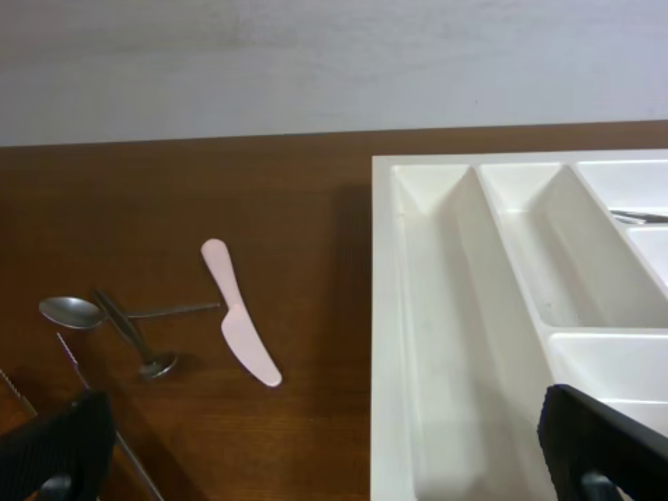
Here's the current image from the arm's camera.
Operator: Estimate the camera's range to point (78, 382). Report lengths in centimetres.
Robot: 29.5 centimeters
Operator: Estimate the camera's range to point (159, 444). Report lengths in centimetres.
Robot: 25.7 centimeters
Operator: Estimate the camera's range to point (199, 50). Report lengths in centimetres.
Robot: 56.1 centimeters
Operator: Estimate the camera's range to point (476, 324). Report lengths in centimetres.
Robot: 32.0 centimeters
Operator: Estimate the camera's range to point (177, 432). Report lengths in centimetres.
Robot: 26.3 centimeters
Operator: Estimate the camera's range to point (226, 139). Report lengths in centimetres.
Robot: 60.8 centimeters
